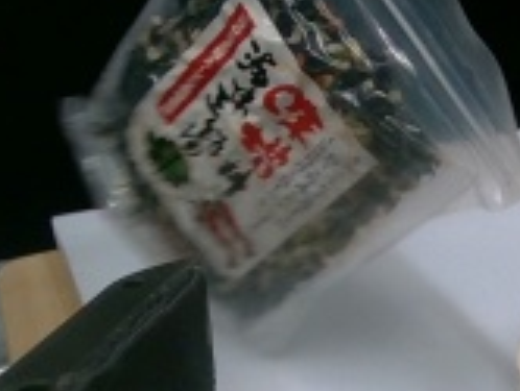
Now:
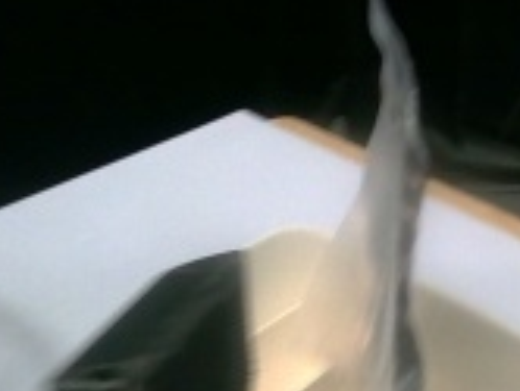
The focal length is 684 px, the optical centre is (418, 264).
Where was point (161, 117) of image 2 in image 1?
hidden
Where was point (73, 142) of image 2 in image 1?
hidden
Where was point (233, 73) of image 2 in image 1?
hidden
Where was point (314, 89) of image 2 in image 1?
out of view
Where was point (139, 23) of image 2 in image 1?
hidden
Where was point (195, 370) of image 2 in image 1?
on the gripper
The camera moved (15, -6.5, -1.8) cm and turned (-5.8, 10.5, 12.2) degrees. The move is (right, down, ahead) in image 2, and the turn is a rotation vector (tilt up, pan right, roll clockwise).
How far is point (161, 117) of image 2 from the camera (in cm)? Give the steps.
In image 1: hidden, so can't triangulate
Estimated depth ~ 138.2 cm
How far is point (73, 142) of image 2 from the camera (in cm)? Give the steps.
In image 1: hidden, so can't triangulate
Estimated depth ~ 124.6 cm
